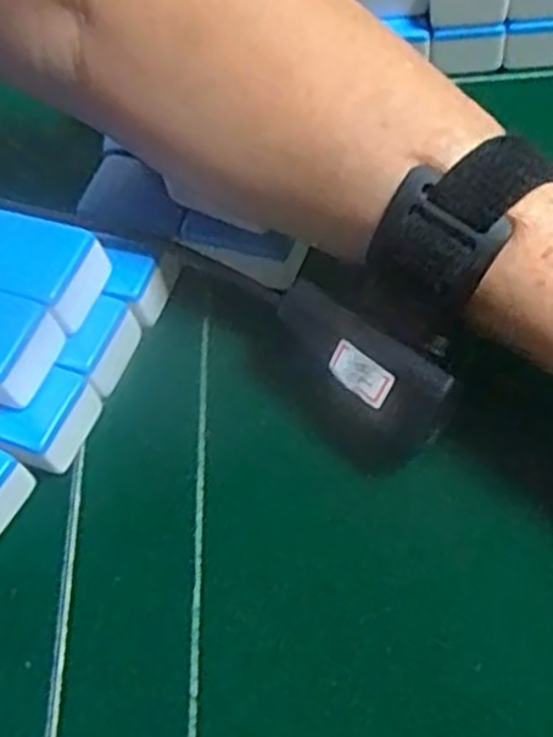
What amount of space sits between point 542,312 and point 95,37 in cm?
16.7

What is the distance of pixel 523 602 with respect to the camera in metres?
0.272

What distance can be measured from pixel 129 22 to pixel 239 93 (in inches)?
1.68

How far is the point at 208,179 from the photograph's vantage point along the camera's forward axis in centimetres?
29.4

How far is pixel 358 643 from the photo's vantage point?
27.0 centimetres

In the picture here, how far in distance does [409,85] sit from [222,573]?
0.174m

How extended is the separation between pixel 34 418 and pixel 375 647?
148 millimetres

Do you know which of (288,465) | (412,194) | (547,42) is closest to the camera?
(412,194)

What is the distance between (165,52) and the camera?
27.1 centimetres

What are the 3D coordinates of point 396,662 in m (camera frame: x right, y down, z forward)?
(0.041, 0.101, 0.265)

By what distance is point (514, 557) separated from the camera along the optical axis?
0.919 feet

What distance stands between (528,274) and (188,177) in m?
0.128

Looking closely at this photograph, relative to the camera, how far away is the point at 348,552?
289 mm

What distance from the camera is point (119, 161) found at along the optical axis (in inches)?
14.56

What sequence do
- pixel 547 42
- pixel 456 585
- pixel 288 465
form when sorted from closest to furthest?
pixel 456 585 → pixel 288 465 → pixel 547 42

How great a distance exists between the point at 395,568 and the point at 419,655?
3.3cm

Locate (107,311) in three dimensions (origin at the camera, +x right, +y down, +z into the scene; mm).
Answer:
(-65, -21, 327)

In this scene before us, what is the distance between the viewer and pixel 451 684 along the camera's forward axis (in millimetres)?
258

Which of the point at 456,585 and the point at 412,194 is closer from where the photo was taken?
the point at 412,194

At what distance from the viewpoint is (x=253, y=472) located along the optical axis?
0.310m

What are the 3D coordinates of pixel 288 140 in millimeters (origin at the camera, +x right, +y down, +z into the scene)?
(4, -69, 262)

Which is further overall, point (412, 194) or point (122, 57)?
point (122, 57)
